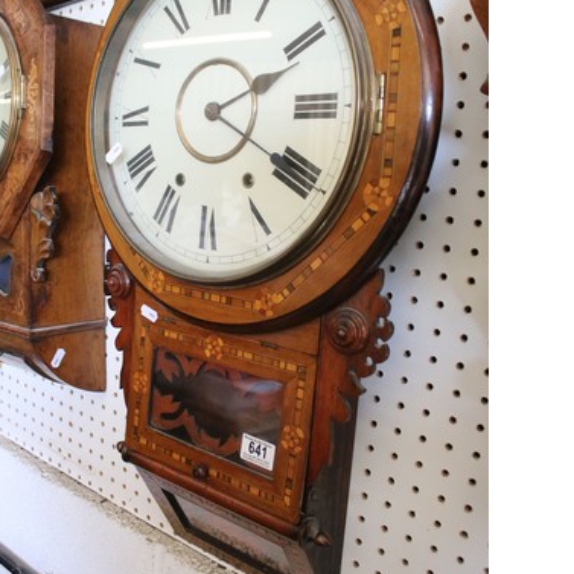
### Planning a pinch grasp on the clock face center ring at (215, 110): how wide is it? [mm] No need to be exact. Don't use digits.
One hundred millimetres

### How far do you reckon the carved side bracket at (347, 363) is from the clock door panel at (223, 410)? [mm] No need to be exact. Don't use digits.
One hundred forty-six millimetres

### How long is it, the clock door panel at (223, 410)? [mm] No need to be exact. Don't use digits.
Two hundred eighteen millimetres

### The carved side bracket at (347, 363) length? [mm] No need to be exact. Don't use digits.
One hundred eighty-eight millimetres

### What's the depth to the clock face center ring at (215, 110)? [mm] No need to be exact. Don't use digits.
Seven hundred fifty-six millimetres

